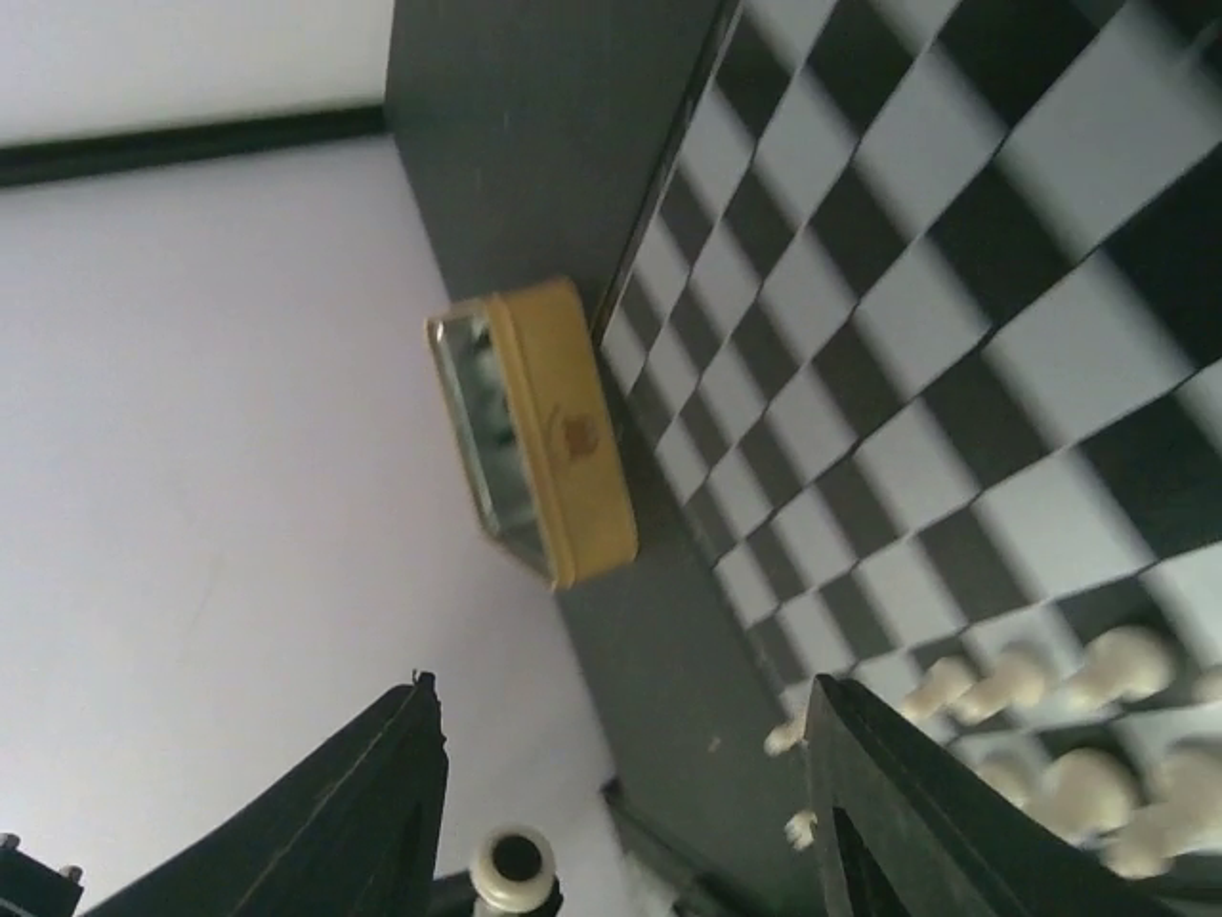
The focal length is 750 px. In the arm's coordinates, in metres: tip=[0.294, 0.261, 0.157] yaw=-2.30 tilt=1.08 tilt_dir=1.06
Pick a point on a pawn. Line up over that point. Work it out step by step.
Pawn: at (1131, 663)
Where the gripper would land: right of the picture
Gap right in the picture ~ 0.010 m, ignoring height (the point only appears left of the landing spot because of the viewpoint)
Gap up in the picture ~ -0.056 m
Picture right, in the arm's axes = (cos(yaw), sin(yaw)) = (cos(-2.30), sin(-2.30)) = (-0.666, -0.746)
Picture up, in the arm's axes = (-sin(yaw), cos(yaw)) = (0.746, -0.666)
Move = gap right * picture right + gap up * picture up = 0.010 * (-0.666, -0.746) + (-0.056) * (0.746, -0.666) = (-0.048, 0.030) m
Goal = tip + move = (0.294, 0.261) + (-0.048, 0.030) = (0.246, 0.291) m
Length of the move = sqrt((-0.048)**2 + 0.030**2) = 0.057 m
Lined up already (within 0.02 m)? 0.057 >= 0.02, so no
